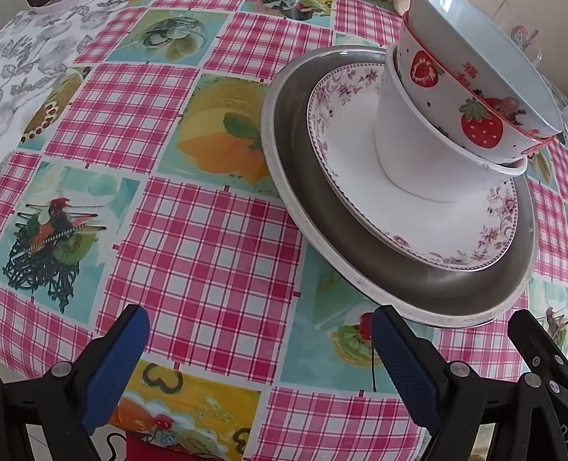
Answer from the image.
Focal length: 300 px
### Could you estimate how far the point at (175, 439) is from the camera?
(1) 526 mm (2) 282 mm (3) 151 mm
3

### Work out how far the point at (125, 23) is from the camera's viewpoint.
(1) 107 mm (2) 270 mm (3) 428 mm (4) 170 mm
2

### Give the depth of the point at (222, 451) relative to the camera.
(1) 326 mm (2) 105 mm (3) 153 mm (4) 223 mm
3

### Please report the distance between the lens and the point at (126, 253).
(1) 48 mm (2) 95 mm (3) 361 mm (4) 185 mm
4

